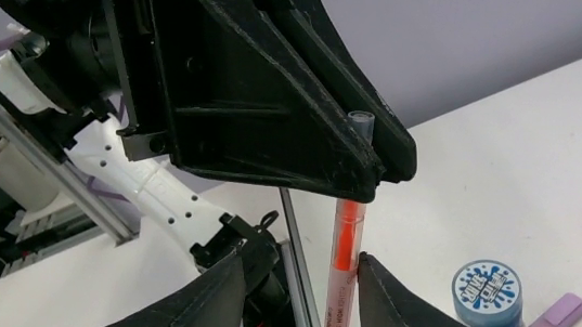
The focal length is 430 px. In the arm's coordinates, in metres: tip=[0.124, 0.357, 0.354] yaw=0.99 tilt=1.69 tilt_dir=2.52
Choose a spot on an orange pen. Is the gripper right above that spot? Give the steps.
Orange pen: at (348, 211)
Where the gripper would land: below the image
Error right in the image ≈ 0.023 m
Error up in the image ≈ 0.002 m
Image right, in the arm's axes = (cos(yaw), sin(yaw)) = (cos(0.99), sin(0.99)) = (0.549, 0.836)
Image up, in the arm's axes = (-sin(yaw), cos(yaw)) = (-0.836, 0.549)
Move = error right × image right + error up × image up = 0.023 × (0.549, 0.836) + 0.002 × (-0.836, 0.549) = (0.011, 0.020) m
Goal = tip + move = (0.124, 0.357) + (0.011, 0.020) = (0.135, 0.377) m
Length of the move = √(0.011² + 0.020²) = 0.023 m
Lined up (within 0.02 m)? 0.023 ≥ 0.02, so no
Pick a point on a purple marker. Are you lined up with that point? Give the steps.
Purple marker: at (570, 306)
Where the gripper would land: below the image
Error right in the image ≈ 0.164 m
Error up in the image ≈ 0.149 m
Image right, in the arm's axes = (cos(yaw), sin(yaw)) = (cos(0.99), sin(0.99)) = (0.549, 0.836)
Image up, in the arm's axes = (-sin(yaw), cos(yaw)) = (-0.836, 0.549)
Move = error right × image right + error up × image up = 0.164 × (0.549, 0.836) + 0.149 × (-0.836, 0.549) = (-0.035, 0.219) m
Goal = tip + move = (0.124, 0.357) + (-0.035, 0.219) = (0.089, 0.576) m
Length of the move = √((-0.035)² + 0.219²) = 0.222 m
Lined up (within 0.02 m)? 0.222 ≥ 0.02, so no
